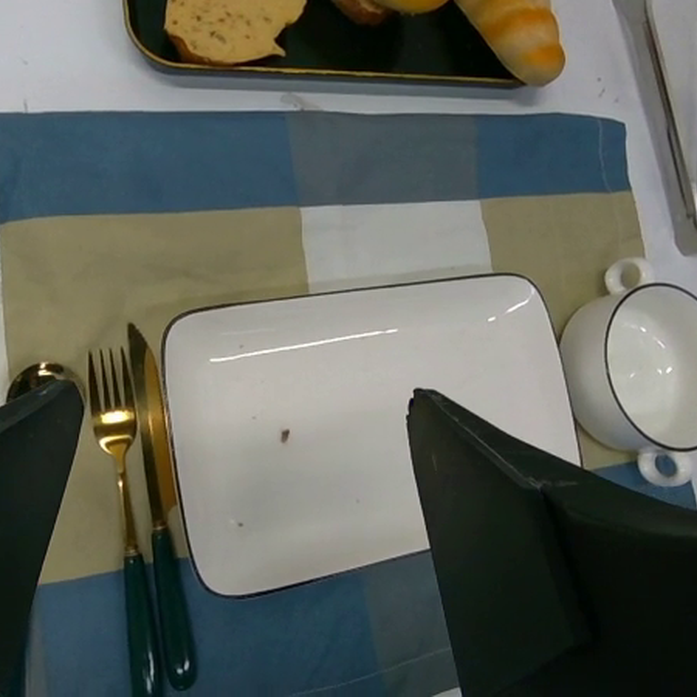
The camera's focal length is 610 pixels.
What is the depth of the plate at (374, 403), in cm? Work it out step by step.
Physical size ≈ 15.3 cm
Edges: (349, 291), (393, 557)
Apparent size = sqrt((393 - 349)^2 + (557 - 291)^2) = 270 px
Distance from the camera = focal length * physical size / apparent size = 610 * 15.3 / 270 = 34.6 cm
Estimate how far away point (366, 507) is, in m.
0.355
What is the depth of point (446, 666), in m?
0.357
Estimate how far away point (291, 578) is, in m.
0.322
